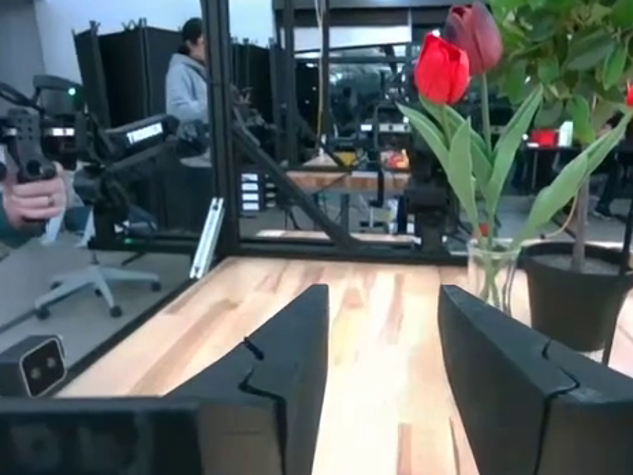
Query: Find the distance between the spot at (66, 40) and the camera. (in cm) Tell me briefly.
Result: 421 cm.
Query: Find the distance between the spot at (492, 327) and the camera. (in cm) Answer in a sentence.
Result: The camera is 8 cm from the spot at (492, 327).
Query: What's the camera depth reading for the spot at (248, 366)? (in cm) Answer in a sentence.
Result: It's 7 cm away.
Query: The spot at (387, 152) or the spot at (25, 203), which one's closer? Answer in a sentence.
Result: That would be the spot at (25, 203).
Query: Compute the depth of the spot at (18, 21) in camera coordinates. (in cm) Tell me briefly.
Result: Close to 422 cm.
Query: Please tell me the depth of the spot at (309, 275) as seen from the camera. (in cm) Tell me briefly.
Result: Estimated at 72 cm.
